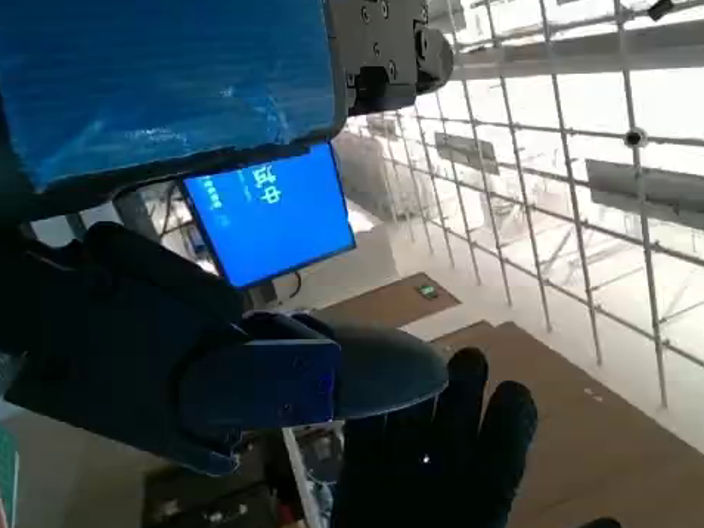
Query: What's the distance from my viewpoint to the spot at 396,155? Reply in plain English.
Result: From the viewpoint of this photo, the spot at 396,155 is 5.12 m away.
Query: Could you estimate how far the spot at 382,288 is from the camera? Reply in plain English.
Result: The range from the camera to the spot at 382,288 is 4.62 m.
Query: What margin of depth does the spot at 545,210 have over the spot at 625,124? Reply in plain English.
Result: The extra depth of the spot at 545,210 over the spot at 625,124 is 0.83 m.
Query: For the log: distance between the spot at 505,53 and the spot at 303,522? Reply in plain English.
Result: Straight-line distance, the spot at 505,53 to the spot at 303,522: 2.90 m.
